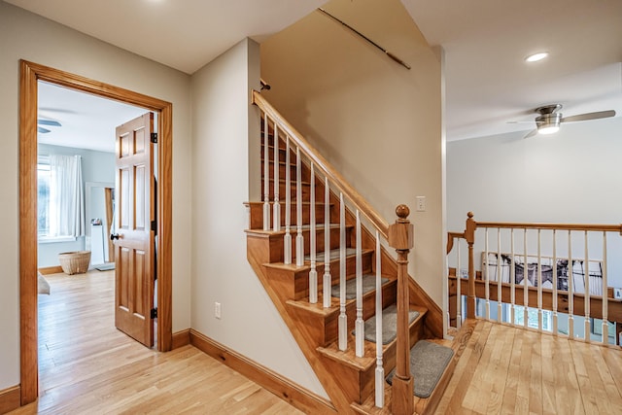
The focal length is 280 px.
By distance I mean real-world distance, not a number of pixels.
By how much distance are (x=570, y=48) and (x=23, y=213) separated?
4241 millimetres

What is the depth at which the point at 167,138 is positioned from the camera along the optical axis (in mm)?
2443

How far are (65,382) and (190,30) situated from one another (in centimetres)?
263

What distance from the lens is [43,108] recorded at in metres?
3.60

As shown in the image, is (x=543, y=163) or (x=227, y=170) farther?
(x=543, y=163)

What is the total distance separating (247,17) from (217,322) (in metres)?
2.27

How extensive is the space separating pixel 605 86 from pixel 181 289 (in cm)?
492

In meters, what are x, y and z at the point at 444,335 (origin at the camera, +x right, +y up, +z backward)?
(1.09, -1.05, -2.32)

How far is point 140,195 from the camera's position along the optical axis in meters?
2.61

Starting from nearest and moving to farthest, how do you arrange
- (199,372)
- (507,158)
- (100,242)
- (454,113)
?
(199,372) < (454,113) < (507,158) < (100,242)

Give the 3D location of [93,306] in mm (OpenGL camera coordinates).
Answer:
(-2792, -1274, -3641)

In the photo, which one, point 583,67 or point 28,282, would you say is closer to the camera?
point 28,282

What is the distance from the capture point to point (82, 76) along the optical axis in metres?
2.01

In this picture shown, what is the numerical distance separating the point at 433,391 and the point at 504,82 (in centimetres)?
310

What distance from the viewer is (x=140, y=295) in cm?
257

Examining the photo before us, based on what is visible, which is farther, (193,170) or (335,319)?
(193,170)

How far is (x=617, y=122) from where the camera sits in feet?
13.9

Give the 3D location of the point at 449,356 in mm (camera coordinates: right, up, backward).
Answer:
(1000, -1074, -2045)

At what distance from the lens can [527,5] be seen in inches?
73.4

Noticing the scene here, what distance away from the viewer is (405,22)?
2414 mm

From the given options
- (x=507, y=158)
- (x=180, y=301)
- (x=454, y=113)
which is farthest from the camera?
(x=507, y=158)

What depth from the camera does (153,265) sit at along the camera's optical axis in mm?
2482

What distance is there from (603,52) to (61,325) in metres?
5.84
